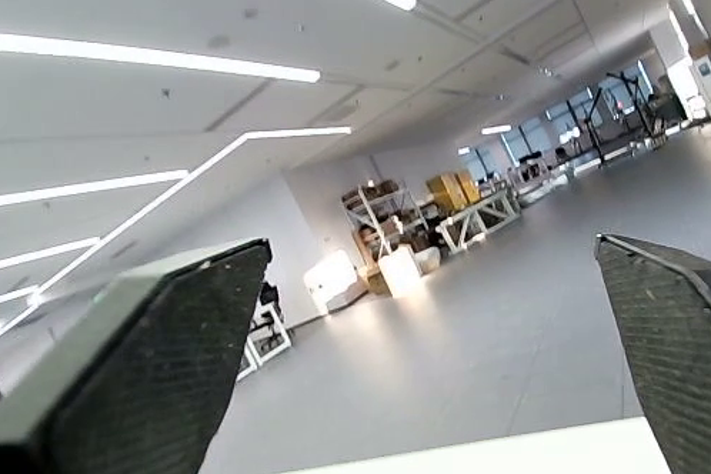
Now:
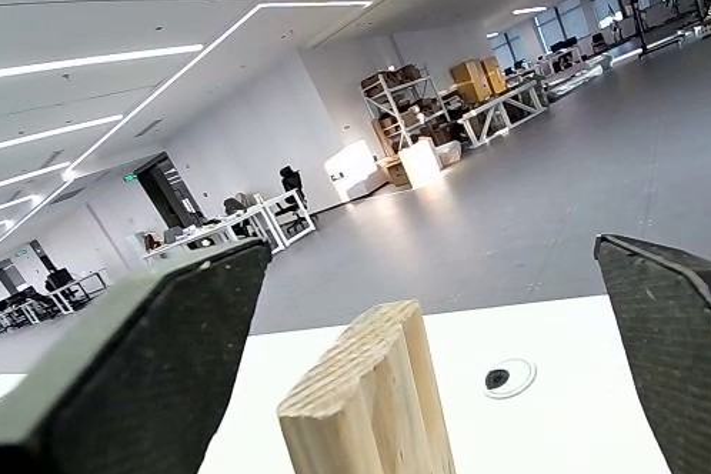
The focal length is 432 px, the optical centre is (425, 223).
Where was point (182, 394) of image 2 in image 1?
on the gripper
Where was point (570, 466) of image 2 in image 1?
out of view
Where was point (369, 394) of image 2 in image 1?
out of view
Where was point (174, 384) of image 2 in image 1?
on the gripper
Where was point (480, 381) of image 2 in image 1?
out of view
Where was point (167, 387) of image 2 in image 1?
on the gripper
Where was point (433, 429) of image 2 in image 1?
out of view
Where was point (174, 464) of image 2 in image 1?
on the gripper
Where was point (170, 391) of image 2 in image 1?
on the gripper
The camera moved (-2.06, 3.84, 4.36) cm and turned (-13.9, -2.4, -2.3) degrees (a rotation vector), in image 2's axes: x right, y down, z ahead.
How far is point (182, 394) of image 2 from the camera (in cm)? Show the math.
Same point in image 1: it moves with the camera, so can't triangulate
Depth by eye ≈ 7.0 cm
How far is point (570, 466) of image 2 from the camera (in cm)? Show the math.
Same point in image 1: out of view, so can't triangulate
Depth by eye ≈ 32.0 cm
